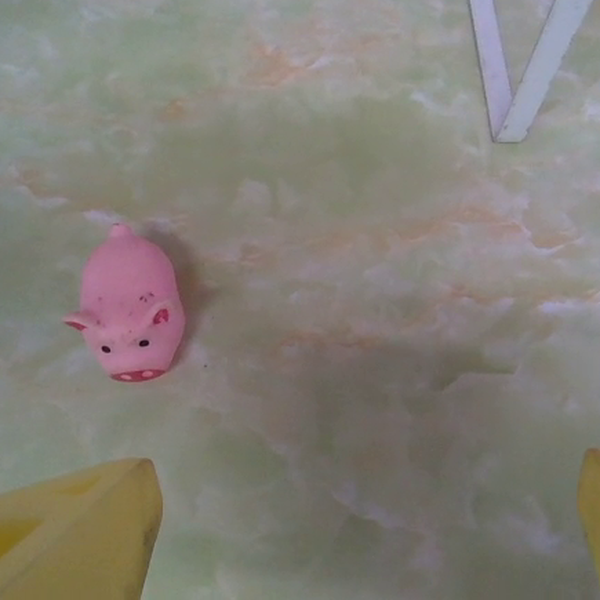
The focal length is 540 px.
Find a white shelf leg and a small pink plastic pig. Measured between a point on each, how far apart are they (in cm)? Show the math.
White shelf leg: pixel (511, 113), depth ≈ 21.3 cm
Small pink plastic pig: pixel (130, 316), depth ≈ 16.4 cm
Offset across the image ≈ 15.1 cm
Depth offset = 21.3 - 16.4 = 4.9 cm
Total distance = √(offset across the image² + depth offset²) = √(15.1² + 4.9²) = 15.9 cm
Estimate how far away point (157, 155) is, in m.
0.221
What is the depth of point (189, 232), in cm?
20.6
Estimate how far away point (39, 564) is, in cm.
6.2
